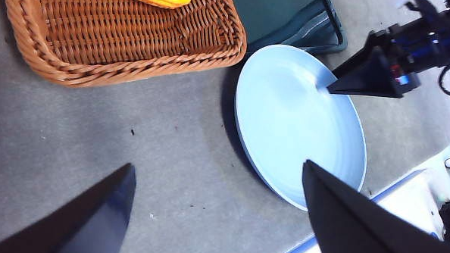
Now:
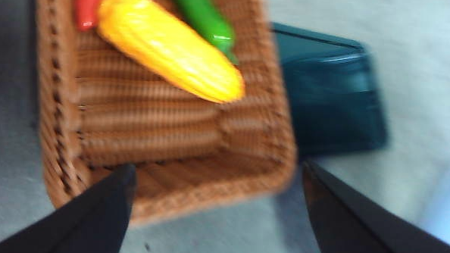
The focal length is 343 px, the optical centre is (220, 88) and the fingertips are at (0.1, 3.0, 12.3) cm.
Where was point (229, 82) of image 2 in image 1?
out of view
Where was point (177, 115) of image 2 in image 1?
[139, 25]
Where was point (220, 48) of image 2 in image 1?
out of view
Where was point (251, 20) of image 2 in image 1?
out of view
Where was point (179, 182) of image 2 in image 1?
[144, 59]
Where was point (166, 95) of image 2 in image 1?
[124, 9]
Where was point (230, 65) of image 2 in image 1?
out of view
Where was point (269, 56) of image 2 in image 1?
out of view
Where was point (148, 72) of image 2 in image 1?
out of view
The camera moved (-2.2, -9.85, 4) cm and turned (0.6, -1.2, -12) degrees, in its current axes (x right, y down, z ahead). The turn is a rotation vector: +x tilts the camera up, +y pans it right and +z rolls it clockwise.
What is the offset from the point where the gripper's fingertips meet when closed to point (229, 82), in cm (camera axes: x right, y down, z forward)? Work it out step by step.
Same point in image 1: out of view, so can't triangulate
Depth by eye ≈ 29.8 cm
Right of the camera = (x - centre x) × depth / focal length = (229 - 220) × 29.8 / 343 = 0.8 cm
Down from the camera = (y - centre y) × depth / focal length = (82 - 88) × 29.8 / 343 = -0.5 cm
Offset = (right, down, depth) - fingertips = (0.8, -0.5, 29.8) - (0.1, 3.0, 12.3) = (0.7, -3.5, 17.5) cm
Would the fingertips close on that exact spot? no
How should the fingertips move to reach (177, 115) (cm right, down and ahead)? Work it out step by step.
Same point in image 1: (139, 25)
Lens distortion: small
With the camera's turn undone = (139, 25) rotated by (-0.6, 1.2, 12) degrees = (161, 14)
Parallax in y = 14 - 115 = -101 px
Pixels from centre = 14 - 88 = -74 px
Depth = (focal length × move down - pixels from centre × move ahead) / parallax = (343 × (-9.85) - (-74) × 4) / (-101) = (-3378.55 - (-296)) / (-101) = -3082.55 / (-101) = 30.5 cm
Right of the camera = (x - centre x) × depth / focal length = (177 - 220) × 30.5 / 343 = -3.8 cm
Down from the camera = (y - centre y) × depth / focal length = (115 - 88) × 30.5 / 343 = 2.4 cm
Offset = (right, down, depth) - fingertips = (-3.8, 2.4, 30.5) - (0.1, 3.0, 12.3) = (-3.9, -0.6, 18.2) cm
Would the fingertips close on that exact spot? no
